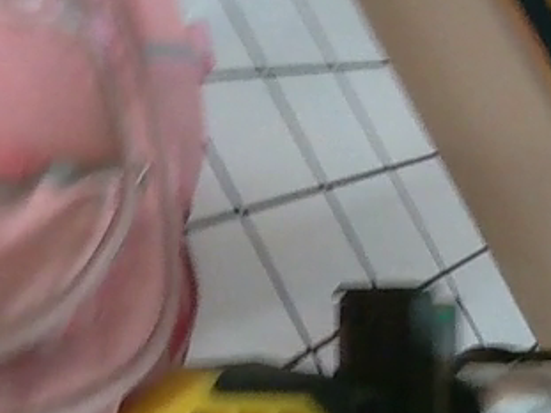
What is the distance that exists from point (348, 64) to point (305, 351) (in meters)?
0.305

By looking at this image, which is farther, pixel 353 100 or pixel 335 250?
pixel 353 100

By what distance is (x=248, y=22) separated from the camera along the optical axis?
1.872 ft

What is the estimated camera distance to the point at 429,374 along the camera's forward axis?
0.628 feet

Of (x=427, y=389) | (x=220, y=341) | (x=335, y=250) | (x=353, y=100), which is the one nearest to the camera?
(x=427, y=389)

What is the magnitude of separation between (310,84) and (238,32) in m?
0.076

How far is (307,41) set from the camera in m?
0.618

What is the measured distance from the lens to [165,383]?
19.6 centimetres

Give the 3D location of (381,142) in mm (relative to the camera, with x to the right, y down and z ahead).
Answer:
(92, -54, 630)

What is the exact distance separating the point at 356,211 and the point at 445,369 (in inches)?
14.10

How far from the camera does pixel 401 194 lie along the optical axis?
0.612 meters

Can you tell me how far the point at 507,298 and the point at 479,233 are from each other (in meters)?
0.070

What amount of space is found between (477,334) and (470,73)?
265mm

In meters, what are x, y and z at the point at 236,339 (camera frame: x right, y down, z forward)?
(-0.023, 0.078, 0.405)

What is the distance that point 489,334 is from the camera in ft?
1.994

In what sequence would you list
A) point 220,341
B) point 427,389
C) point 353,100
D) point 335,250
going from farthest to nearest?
1. point 353,100
2. point 335,250
3. point 220,341
4. point 427,389

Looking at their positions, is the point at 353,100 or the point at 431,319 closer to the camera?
the point at 431,319

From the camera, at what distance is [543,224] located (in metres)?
0.695

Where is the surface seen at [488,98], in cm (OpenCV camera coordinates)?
(20.4, -10.2, 70.9)

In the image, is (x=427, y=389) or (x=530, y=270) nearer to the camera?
(x=427, y=389)

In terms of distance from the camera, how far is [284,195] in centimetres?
49.9

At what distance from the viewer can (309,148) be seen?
54.7cm

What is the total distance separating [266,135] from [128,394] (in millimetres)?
339
